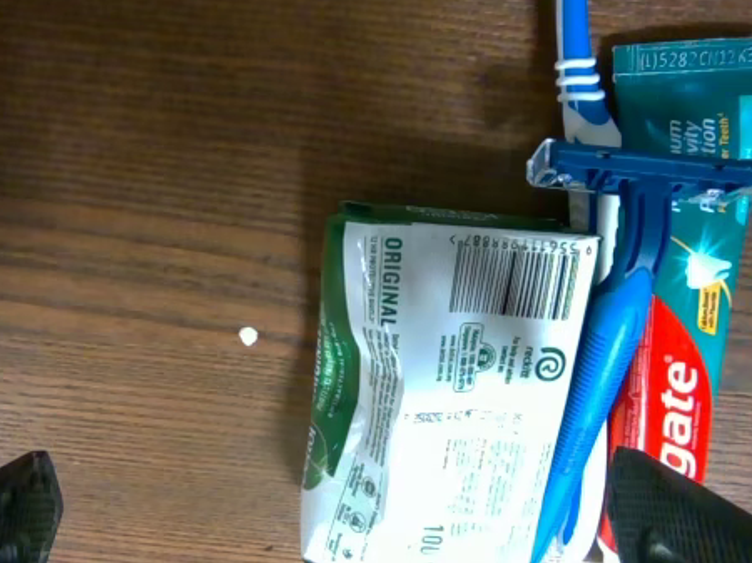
If this photo were rotated a quarter turn anticlockwise, which part would the blue razor near (652,179) end up in, bottom or top?

Top.

After a vertical flip of this frame, where would the toothpaste tube near (694,86) appear: left or right?

Right.

